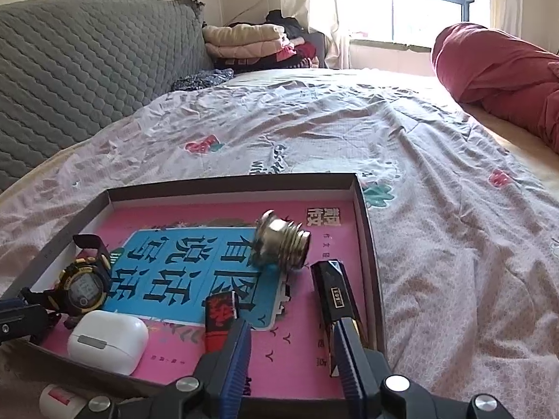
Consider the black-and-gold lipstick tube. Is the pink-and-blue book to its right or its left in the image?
Left.
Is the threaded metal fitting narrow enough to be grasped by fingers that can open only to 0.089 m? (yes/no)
Yes.
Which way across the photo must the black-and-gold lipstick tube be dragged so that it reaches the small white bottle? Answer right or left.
Left.
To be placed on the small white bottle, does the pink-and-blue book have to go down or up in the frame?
Down.
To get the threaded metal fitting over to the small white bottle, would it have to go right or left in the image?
Left.
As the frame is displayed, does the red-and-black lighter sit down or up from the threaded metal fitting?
Down.
